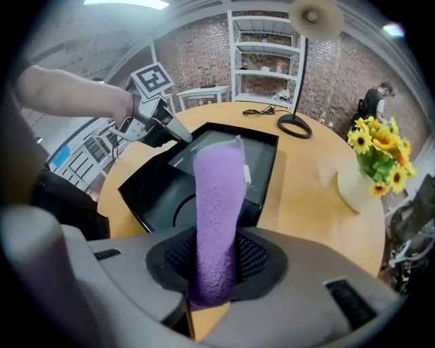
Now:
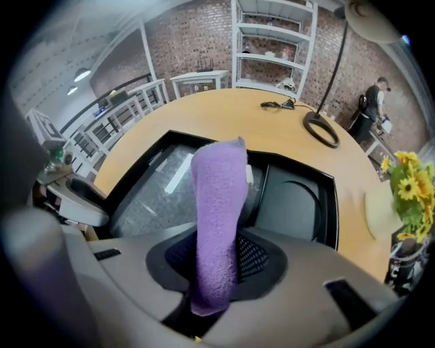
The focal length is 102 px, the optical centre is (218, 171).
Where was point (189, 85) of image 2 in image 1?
[194, 100]
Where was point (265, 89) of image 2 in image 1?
[261, 101]
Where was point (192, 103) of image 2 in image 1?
[195, 115]
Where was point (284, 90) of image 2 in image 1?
[279, 101]
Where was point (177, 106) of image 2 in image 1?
[181, 117]
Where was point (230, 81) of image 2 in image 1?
[230, 95]
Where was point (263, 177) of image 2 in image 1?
hidden
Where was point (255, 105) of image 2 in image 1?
[239, 113]
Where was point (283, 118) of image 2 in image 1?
[259, 121]
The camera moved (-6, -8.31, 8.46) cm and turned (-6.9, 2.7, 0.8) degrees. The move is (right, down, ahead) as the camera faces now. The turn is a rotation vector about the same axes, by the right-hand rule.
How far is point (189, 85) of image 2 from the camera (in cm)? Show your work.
In image 1: (194, 100)
Lens distortion: too large to triangulate
Estimated depth ≈ 187.8 cm
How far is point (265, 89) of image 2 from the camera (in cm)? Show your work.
In image 1: (261, 101)
Lens distortion: too large to triangulate
Estimated depth ≈ 115.7 cm
